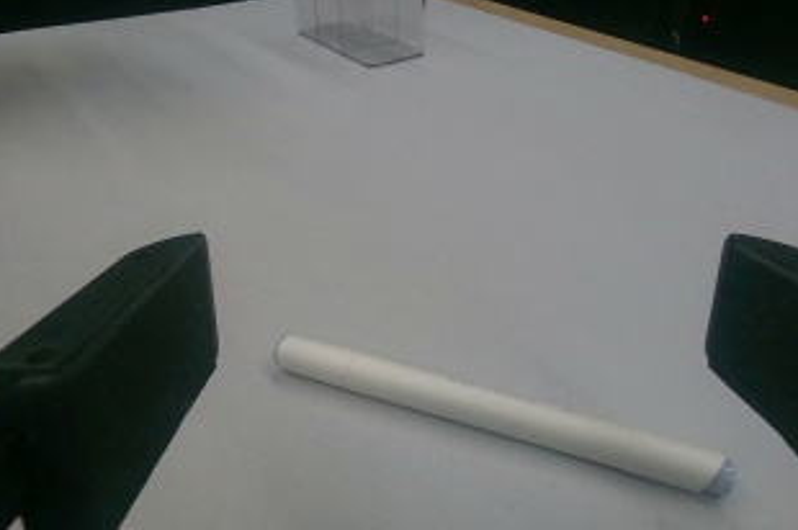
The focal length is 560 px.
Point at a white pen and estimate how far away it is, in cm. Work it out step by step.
Position in the image: (657, 459)
Edges: (277, 347), (731, 479)
Apparent span = √((731 - 277)² + (479 - 347)²) = 473 px
True span ≈ 14.4 cm
Distance from the camera = focal length × true span / apparent span = 560 × 14.4 / 473 = 17.0 cm
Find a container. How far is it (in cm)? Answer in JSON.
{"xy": [353, 9], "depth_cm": 44.0}
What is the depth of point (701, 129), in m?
0.371
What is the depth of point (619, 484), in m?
0.165
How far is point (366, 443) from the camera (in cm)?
17.5
